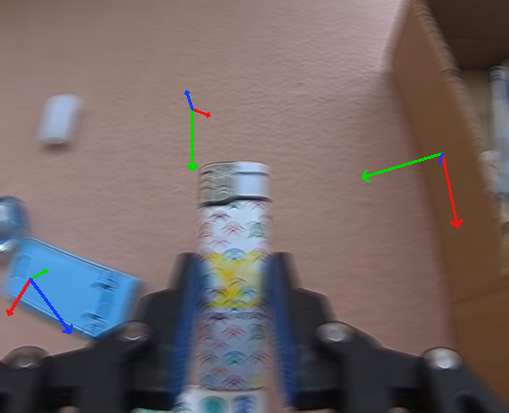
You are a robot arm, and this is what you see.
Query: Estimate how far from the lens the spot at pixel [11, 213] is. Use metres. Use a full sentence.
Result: The distance from the camera to the spot at pixel [11, 213] is 0.164 m.
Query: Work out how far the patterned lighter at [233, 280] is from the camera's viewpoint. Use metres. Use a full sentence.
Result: From the lens, the patterned lighter at [233, 280] is about 0.114 m away.
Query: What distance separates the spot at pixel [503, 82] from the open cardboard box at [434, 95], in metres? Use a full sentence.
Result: The segment joining the spot at pixel [503, 82] and the open cardboard box at [434, 95] has a length of 0.051 m.
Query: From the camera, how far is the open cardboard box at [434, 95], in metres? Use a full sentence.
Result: Along the camera's viewing axis, the open cardboard box at [434, 95] is 0.145 m out.
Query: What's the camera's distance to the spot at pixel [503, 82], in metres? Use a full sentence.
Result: The distance from the camera to the spot at pixel [503, 82] is 0.147 m.
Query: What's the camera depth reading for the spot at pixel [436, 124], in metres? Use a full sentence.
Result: As far as I can tell, the spot at pixel [436, 124] is 0.149 m from the camera.
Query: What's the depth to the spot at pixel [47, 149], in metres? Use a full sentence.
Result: The photo places the spot at pixel [47, 149] at a depth of 0.195 m.
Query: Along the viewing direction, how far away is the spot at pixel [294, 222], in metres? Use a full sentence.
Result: The camera is separated from the spot at pixel [294, 222] by 0.175 m.
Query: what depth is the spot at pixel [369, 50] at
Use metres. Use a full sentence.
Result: The estimated depth of the spot at pixel [369, 50] from the camera is 0.212 m.
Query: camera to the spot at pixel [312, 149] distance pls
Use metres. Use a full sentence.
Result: The distance from the camera to the spot at pixel [312, 149] is 0.188 m.
